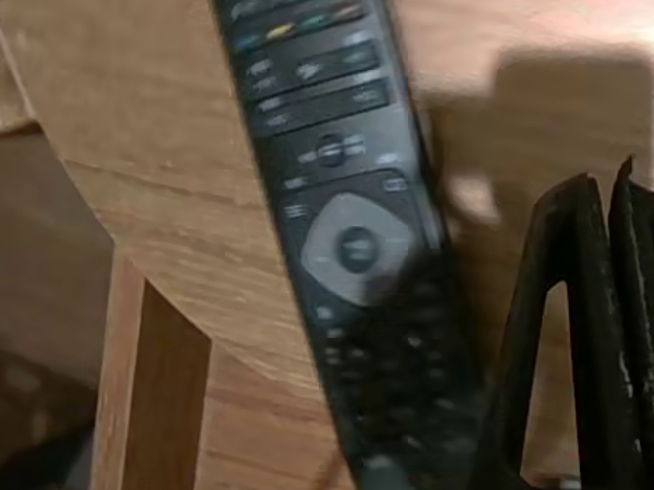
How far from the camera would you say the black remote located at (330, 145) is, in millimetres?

About 254 millimeters.

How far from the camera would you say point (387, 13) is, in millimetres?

About 253 millimeters.

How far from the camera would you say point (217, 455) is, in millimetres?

About 413 millimeters.

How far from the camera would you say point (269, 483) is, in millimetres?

About 408 millimeters.

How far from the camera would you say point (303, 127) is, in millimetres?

About 255 millimeters.

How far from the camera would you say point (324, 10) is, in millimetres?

About 250 millimeters.

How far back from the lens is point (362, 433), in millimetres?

About 269 millimeters.

